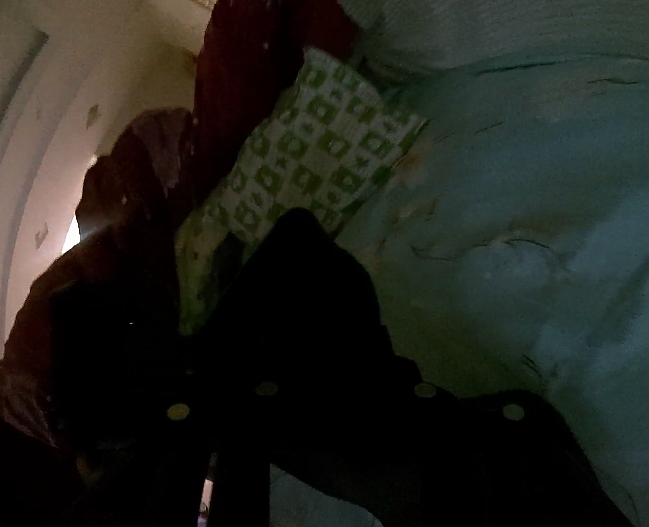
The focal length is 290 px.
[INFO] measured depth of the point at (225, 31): 31.9 centimetres
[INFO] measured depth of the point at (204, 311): 52.9 centimetres
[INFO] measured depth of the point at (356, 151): 39.7 centimetres
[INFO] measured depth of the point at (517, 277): 18.8 centimetres
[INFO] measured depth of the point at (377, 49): 39.8 centimetres
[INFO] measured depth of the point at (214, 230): 47.2 centimetres
